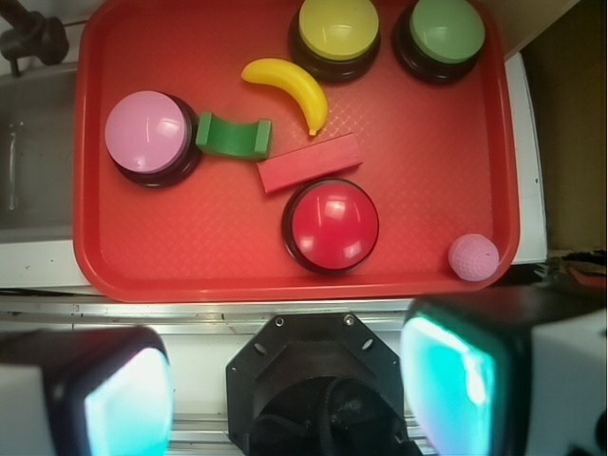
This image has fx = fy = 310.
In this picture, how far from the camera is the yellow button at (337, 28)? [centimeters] 25.9 centimeters.
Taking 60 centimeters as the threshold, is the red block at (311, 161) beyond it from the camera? No.
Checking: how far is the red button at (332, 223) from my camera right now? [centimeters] 25.8 centimeters.
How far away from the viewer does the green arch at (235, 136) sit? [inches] 10.8 inches.
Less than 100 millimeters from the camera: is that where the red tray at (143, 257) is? No.
